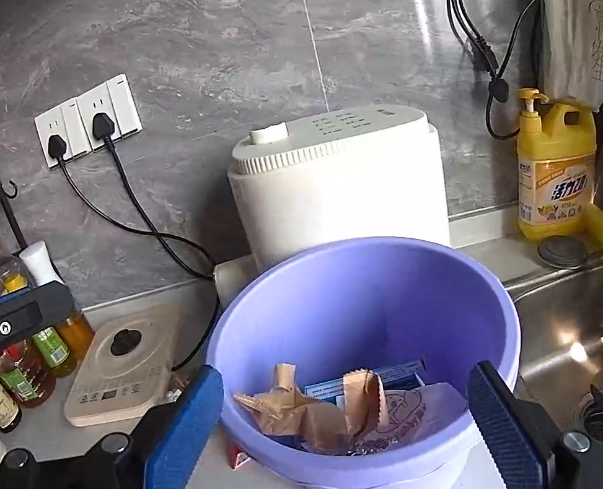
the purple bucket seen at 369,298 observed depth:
13.6 inches
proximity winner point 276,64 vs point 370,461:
Point 370,461
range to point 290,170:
12.6 inches
